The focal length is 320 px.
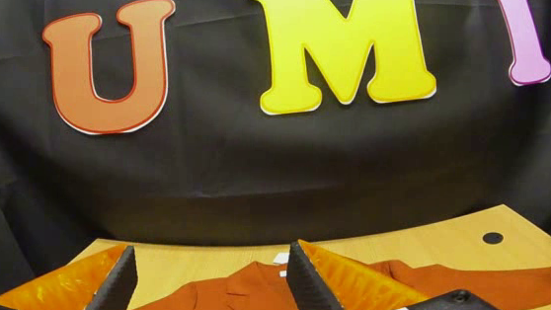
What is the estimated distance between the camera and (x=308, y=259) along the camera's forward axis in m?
0.14

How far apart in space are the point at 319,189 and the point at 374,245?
0.651ft

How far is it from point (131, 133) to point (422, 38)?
599 millimetres

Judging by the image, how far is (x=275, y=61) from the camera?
0.53m

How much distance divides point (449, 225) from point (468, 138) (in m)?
0.23

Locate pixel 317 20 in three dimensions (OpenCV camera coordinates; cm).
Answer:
(8.3, -26.4, 50.8)

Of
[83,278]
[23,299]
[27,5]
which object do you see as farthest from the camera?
[27,5]

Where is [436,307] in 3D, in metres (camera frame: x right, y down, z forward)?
(0.053, 0.056, 0.080)

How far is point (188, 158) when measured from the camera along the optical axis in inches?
22.99

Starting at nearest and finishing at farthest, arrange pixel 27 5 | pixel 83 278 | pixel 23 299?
pixel 23 299, pixel 83 278, pixel 27 5

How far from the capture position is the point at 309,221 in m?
0.66

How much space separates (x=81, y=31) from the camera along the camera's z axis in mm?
513

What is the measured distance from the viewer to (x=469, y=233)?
586 mm

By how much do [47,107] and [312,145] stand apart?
562mm

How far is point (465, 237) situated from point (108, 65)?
2.790 feet

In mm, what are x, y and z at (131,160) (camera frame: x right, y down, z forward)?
(-283, 17, 581)

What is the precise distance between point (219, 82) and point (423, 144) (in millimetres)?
414

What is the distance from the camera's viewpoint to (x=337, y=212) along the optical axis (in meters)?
0.64

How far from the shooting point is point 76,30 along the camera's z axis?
1.679 feet

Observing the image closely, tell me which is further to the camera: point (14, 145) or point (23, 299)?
point (14, 145)

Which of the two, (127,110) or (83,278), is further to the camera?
(127,110)

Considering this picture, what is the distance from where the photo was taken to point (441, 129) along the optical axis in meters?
0.56

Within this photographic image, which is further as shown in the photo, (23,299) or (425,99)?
(425,99)
